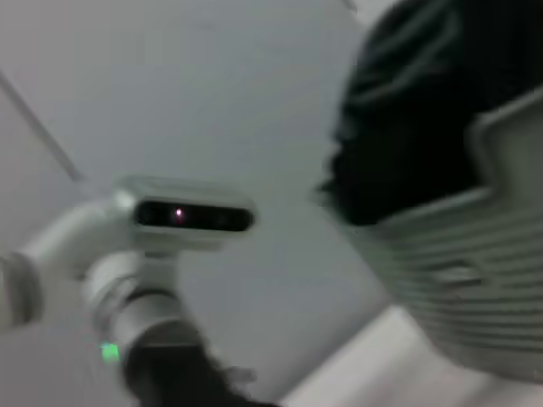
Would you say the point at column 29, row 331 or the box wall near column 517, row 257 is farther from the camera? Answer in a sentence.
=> Comparing the box wall near column 517, row 257 and the point at column 29, row 331, the more distant object is the point at column 29, row 331.
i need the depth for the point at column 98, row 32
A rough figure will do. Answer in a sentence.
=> The photo places the point at column 98, row 32 at a depth of 0.76 m.
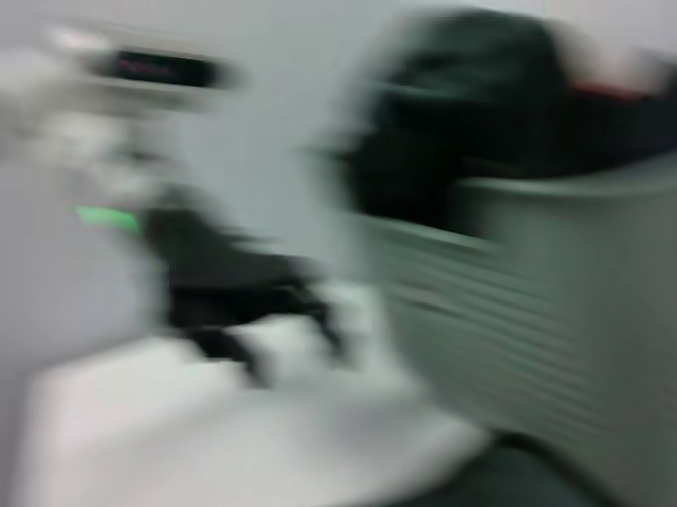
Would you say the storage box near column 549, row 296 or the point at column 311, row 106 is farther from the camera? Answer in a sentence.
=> Comparing the point at column 311, row 106 and the storage box near column 549, row 296, the more distant object is the point at column 311, row 106.
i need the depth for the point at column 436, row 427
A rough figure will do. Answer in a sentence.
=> The photo places the point at column 436, row 427 at a depth of 0.47 m.
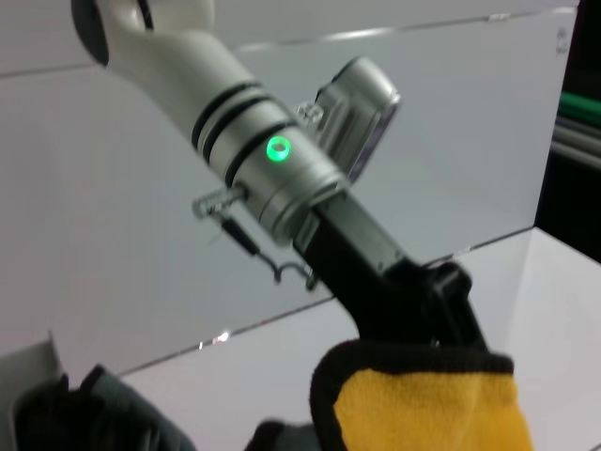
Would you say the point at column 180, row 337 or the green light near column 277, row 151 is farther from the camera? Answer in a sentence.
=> Comparing the green light near column 277, row 151 and the point at column 180, row 337, the more distant object is the point at column 180, row 337.
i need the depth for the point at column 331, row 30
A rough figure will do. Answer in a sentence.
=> The photo places the point at column 331, row 30 at a depth of 0.66 m.
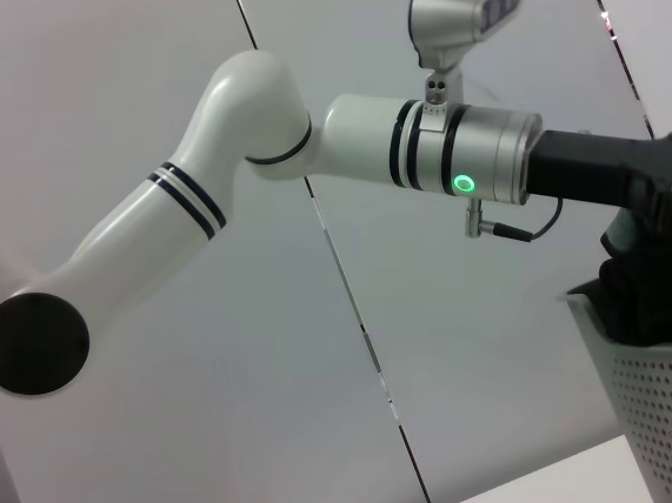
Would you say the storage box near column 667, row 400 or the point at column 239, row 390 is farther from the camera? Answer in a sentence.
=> Comparing the point at column 239, row 390 and the storage box near column 667, row 400, the more distant object is the point at column 239, row 390.
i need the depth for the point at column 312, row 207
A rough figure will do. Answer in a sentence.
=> The photo places the point at column 312, row 207 at a depth of 0.77 m.
